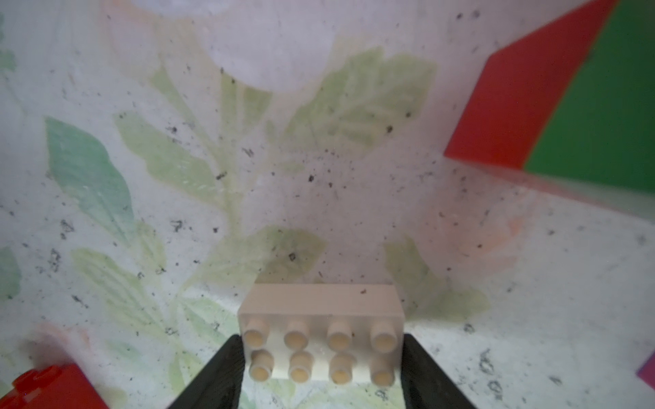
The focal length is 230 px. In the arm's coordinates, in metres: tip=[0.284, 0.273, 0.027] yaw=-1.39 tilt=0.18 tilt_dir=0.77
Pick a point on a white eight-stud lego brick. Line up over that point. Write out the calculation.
White eight-stud lego brick: pixel (321, 339)
Spot straight below the gripper: (322, 344)
Gap right in the picture ~ 0.000 m
Gap up in the picture ~ 0.007 m
Picture right, in the arm's axes = (cos(yaw), sin(yaw)) = (cos(-1.39), sin(-1.39)) = (0.180, -0.984)
Picture up, in the arm's axes = (-sin(yaw), cos(yaw)) = (0.984, 0.180)
Move = gap right * picture right + gap up * picture up = 0.000 * (0.180, -0.984) + 0.007 * (0.984, 0.180) = (0.007, 0.001) m
Target = tip + move = (0.284, 0.273) + (0.007, 0.001) = (0.291, 0.274) m
Distance to move = sqrt(0.007**2 + 0.001**2) = 0.007 m
Lined up already (within 0.02 m)? 0.007 < 0.02, so yes
